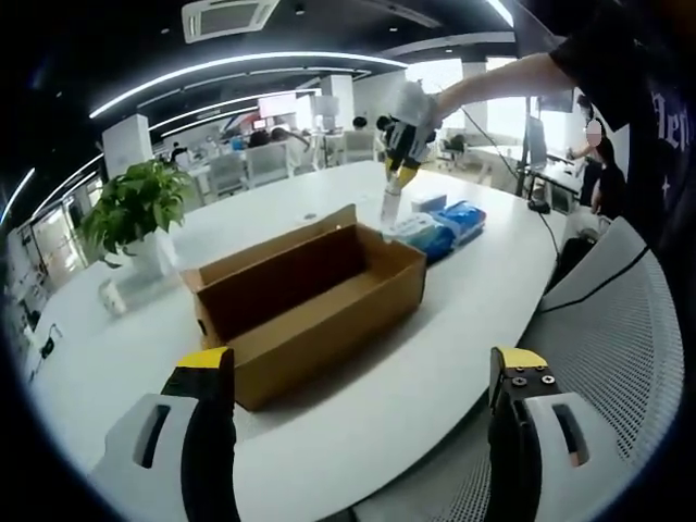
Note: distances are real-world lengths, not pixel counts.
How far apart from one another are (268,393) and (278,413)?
31mm

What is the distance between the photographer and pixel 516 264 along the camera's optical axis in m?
0.398

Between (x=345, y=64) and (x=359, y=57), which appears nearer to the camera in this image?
(x=359, y=57)

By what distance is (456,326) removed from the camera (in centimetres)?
29.8

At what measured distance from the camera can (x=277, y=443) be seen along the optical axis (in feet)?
0.569

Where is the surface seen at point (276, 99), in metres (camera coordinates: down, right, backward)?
(-2.303, -1.224, -2.768)

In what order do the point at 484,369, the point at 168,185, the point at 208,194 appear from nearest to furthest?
the point at 484,369 < the point at 168,185 < the point at 208,194

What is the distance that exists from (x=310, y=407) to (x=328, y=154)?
4004 millimetres

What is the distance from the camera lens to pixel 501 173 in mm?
1928

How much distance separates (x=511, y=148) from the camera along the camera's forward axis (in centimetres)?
213.3

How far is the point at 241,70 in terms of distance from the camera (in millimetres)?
3440

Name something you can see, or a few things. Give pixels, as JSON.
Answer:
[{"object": "leafy green potted plant", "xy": [136, 207]}]

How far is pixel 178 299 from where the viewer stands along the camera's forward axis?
1.229ft

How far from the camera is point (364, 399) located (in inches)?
8.76

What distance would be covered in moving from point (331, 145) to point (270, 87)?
373.8 cm

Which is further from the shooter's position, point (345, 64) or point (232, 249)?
point (345, 64)

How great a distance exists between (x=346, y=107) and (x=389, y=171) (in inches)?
248.94

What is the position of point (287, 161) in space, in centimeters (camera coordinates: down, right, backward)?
(-94.6, -73.2, -220.0)
